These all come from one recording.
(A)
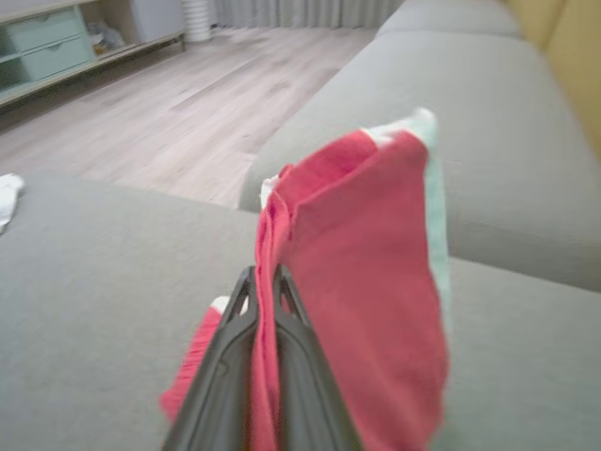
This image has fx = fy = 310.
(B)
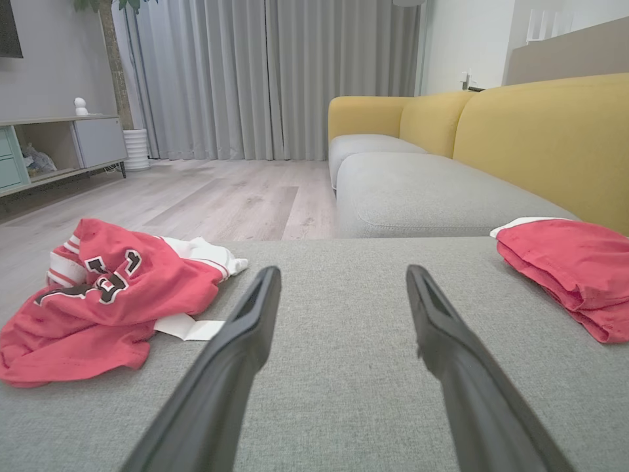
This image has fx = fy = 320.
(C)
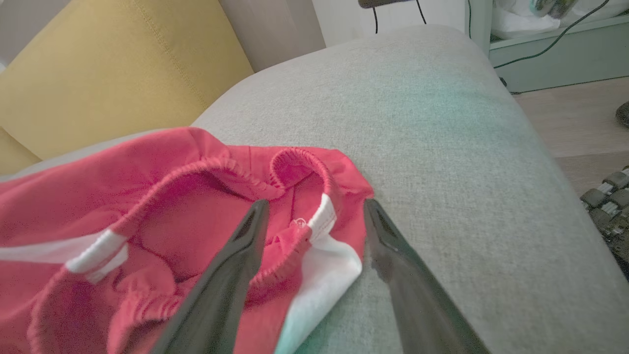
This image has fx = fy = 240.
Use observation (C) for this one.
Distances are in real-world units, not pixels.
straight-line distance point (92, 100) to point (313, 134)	90 centimeters
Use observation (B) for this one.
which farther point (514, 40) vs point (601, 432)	Point (514, 40)
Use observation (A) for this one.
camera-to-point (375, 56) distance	95 centimeters
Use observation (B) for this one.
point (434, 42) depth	281 centimeters
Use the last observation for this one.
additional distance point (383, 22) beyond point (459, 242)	76 centimeters
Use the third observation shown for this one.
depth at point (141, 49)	56 centimeters
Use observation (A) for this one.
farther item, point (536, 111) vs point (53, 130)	Point (53, 130)
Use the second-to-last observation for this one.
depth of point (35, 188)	253 centimeters
